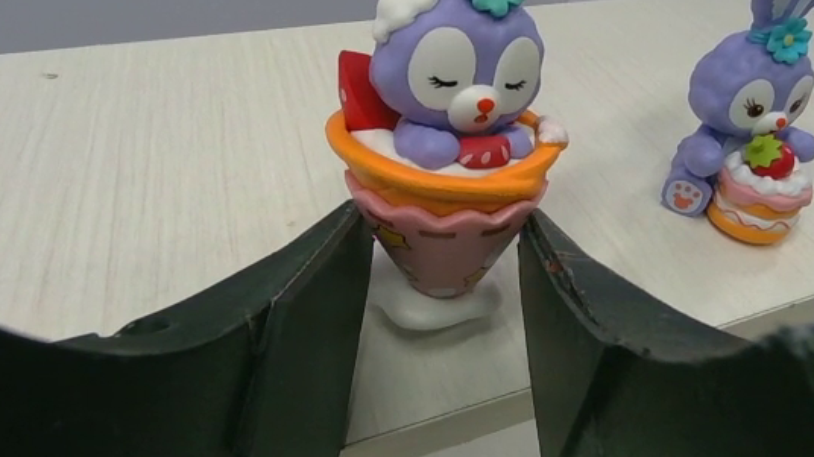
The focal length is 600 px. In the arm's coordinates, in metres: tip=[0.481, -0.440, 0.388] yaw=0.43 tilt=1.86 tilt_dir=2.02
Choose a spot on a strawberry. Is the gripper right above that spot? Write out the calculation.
Strawberry: pixel (772, 158)
Spot straight below the gripper: (442, 218)
Gap right in the picture ~ 0.091 m
Gap up in the picture ~ 0.022 m
Picture right, in the arm's axes = (cos(yaw), sin(yaw)) = (cos(0.43), sin(0.43)) = (0.909, 0.417)
Picture up, in the arm's axes = (-sin(yaw), cos(yaw)) = (-0.417, 0.909)
Move = gap right * picture right + gap up * picture up = 0.091 * (0.909, 0.417) + 0.022 * (-0.417, 0.909) = (0.074, 0.058) m
Target = tip + move = (0.481, -0.440) + (0.074, 0.058) = (0.555, -0.382) m
Distance to move = sqrt(0.074**2 + 0.058**2) = 0.094 m
Lined up (within 0.02 m)? 0.094 >= 0.02, so no
